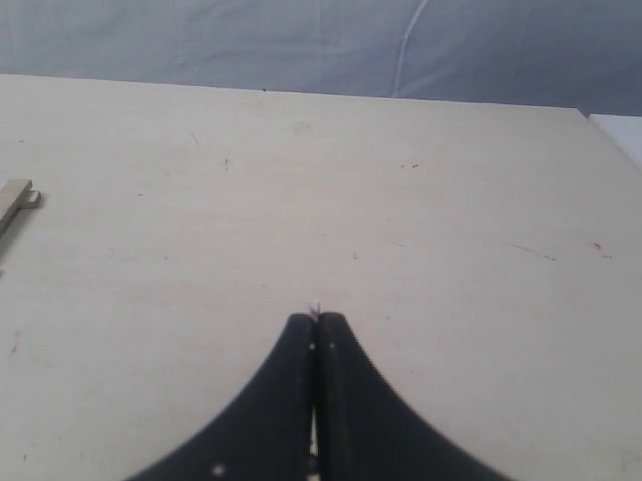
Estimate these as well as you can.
1. Tell me which of the point at (482, 382) and the point at (436, 41) sits nearer to the lens.
(A) the point at (482, 382)
(B) the point at (436, 41)
(A) the point at (482, 382)
2. Not the pixel distance, the real one: how far is the point at (363, 26) from the point at (436, 41)?
(A) 6.3 cm
(B) 11.5 cm
(B) 11.5 cm
3. What distance separates the point at (470, 72) from the point at (193, 423)?
(A) 37.9 cm
(B) 69.1 cm
(C) 20.8 cm
(D) 126.1 cm
(B) 69.1 cm
4. how far apart the point at (482, 382) and the point at (392, 330)
(A) 2.3 cm
(B) 11.0 cm
(C) 3.9 cm
(D) 6.5 cm
(D) 6.5 cm
5. Depth reading at the point at (625, 312)?
(A) 37.6 cm
(B) 101.7 cm
(C) 61.8 cm
(A) 37.6 cm
